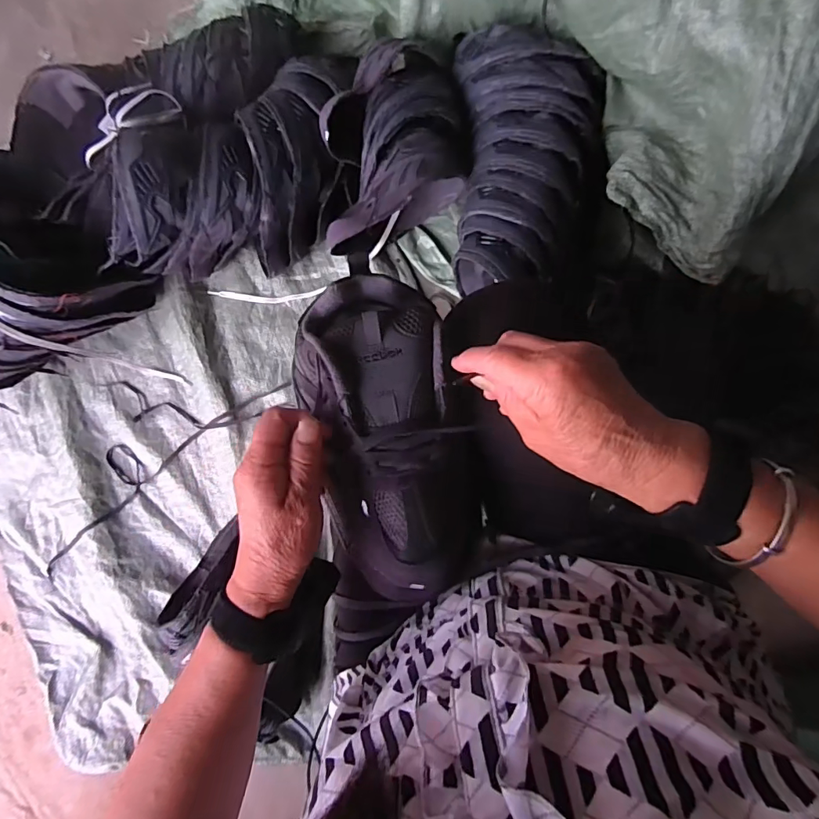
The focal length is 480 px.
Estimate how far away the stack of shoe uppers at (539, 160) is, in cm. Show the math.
Opposite edges: (528, 23), (530, 279)
Actual size across the view ≈ 34.8 cm
Size in the image = √((530 - 528)² + (279 - 23)²) = 256 px
Distance from the camera = focal length · actual size / size in the image = 480 · 34.8 / 256 = 65.2 cm
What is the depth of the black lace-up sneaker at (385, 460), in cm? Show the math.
Opposite edges: (347, 276), (428, 600)
Actual size across the view ≈ 26.2 cm
Size in the image = √((428 - 347)² + (600 - 276)²) = 334 px
Distance from the camera = focal length · actual size / size in the image = 480 · 26.2 / 334 = 37.7 cm
